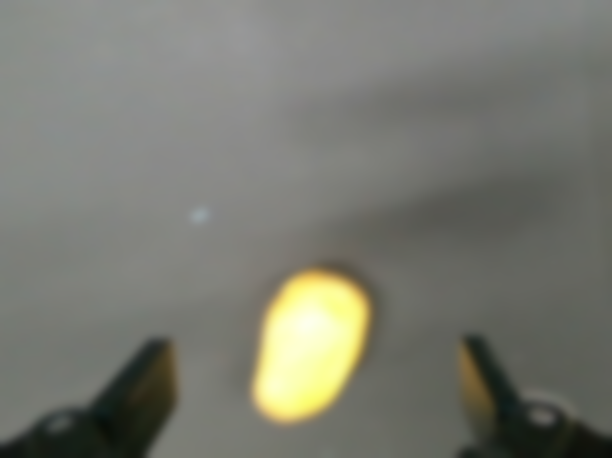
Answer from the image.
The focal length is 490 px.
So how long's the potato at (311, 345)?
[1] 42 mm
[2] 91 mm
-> [2]
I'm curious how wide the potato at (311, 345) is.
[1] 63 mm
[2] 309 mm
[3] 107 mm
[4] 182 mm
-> [1]
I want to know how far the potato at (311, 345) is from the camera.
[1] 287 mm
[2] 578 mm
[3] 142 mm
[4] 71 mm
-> [1]
